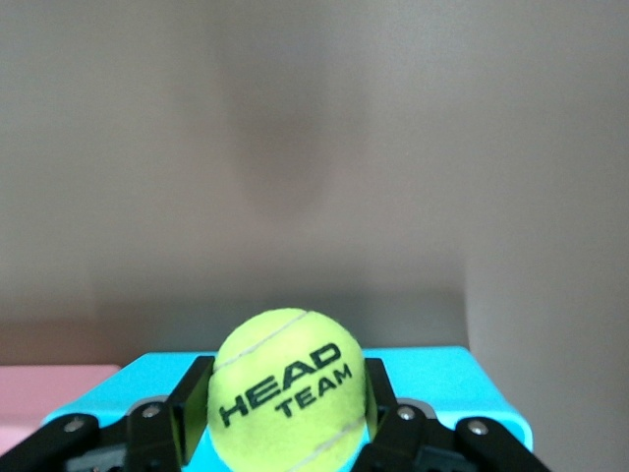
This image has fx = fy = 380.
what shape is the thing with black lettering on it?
it's round, like a sphere.
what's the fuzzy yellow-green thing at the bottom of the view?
it's a tennis ball.
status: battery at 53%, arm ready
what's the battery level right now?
53%
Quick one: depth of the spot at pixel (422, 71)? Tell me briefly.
The camera is 27.0 cm from the spot at pixel (422, 71).
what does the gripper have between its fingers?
it has a tennis ball between its fingers.
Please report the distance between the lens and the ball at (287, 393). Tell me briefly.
The camera is 12.7 cm from the ball at (287, 393).
